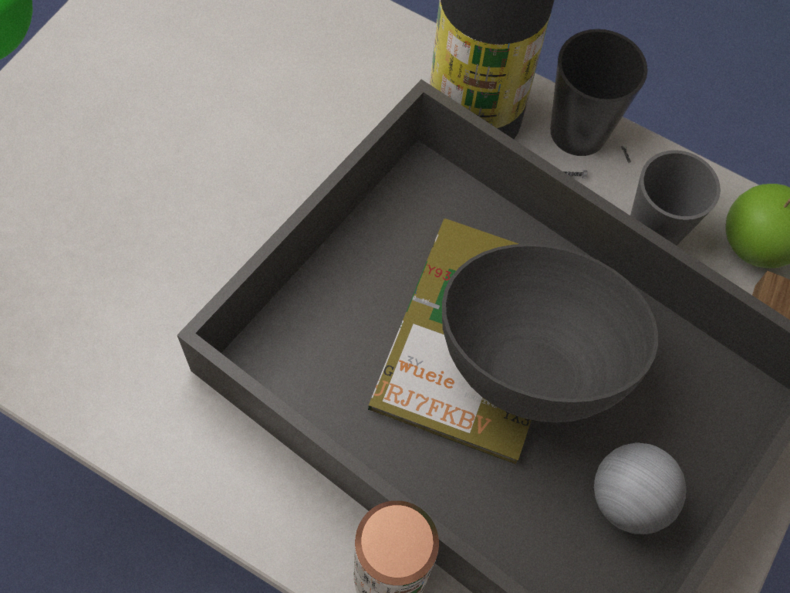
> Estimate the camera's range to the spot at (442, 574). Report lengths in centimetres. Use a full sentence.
The spot at (442, 574) appears at a camera distance of 76.5cm.
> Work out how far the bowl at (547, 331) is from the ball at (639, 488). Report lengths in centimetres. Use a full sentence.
The distance from the bowl at (547, 331) to the ball at (639, 488) is 15.7cm.
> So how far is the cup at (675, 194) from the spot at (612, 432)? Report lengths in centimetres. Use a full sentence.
A straight line from the cup at (675, 194) to the spot at (612, 432) would be 21.5cm long.
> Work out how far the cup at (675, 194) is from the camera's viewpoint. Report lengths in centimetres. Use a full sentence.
Relative to the camera, the cup at (675, 194) sits at a depth of 87.5cm.
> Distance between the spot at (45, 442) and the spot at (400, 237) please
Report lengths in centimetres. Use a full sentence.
The segment joining the spot at (45, 442) and the spot at (400, 237) has a length of 78.5cm.
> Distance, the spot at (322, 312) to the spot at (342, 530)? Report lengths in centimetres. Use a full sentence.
Going straight from the spot at (322, 312) to the spot at (342, 530) covers 18.1cm.
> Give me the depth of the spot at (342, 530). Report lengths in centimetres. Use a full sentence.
From the lens, the spot at (342, 530) is about 77.6cm away.
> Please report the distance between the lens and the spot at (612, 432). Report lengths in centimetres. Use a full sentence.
By my estimate, the spot at (612, 432) is 81.5cm from the camera.
